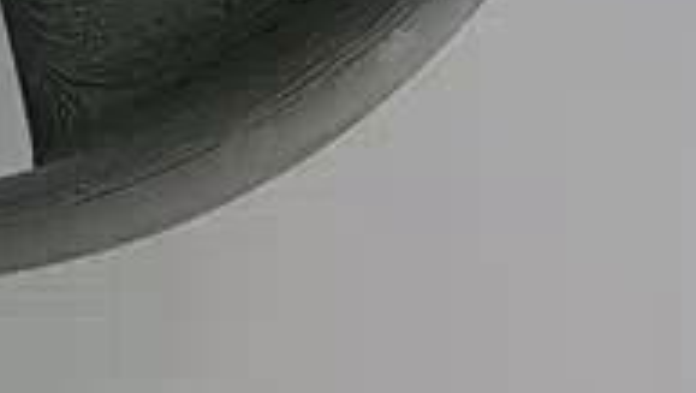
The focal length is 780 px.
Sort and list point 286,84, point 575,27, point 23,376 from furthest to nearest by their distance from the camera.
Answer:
point 575,27, point 23,376, point 286,84

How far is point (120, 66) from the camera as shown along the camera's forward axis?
141mm

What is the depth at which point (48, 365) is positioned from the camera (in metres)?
0.358

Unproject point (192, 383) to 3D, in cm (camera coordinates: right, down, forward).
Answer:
(-7.6, 9.1, 36.9)

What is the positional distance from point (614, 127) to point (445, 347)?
13.6 centimetres

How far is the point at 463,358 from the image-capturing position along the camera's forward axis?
38.8 cm

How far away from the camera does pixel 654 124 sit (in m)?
0.394

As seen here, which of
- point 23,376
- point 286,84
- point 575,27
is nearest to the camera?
point 286,84

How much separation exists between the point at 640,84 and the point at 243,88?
31.4cm

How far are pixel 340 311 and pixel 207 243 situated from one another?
0.072m

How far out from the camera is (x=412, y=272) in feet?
1.251

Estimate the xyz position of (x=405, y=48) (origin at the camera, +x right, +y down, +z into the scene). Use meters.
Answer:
(0.009, -0.023, 0.124)

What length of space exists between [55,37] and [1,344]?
260 mm

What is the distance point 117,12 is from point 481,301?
282 millimetres

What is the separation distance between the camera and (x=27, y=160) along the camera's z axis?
351 mm

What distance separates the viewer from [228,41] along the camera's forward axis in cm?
14.2

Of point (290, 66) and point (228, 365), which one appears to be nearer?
point (290, 66)

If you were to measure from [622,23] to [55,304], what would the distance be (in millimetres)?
302

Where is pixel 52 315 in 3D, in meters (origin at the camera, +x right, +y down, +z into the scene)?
(-0.140, 0.056, 0.357)

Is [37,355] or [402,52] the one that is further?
[37,355]

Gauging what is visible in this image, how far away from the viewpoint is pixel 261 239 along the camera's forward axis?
0.369 metres

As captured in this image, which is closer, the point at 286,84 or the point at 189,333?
the point at 286,84

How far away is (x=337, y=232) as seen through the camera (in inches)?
14.74
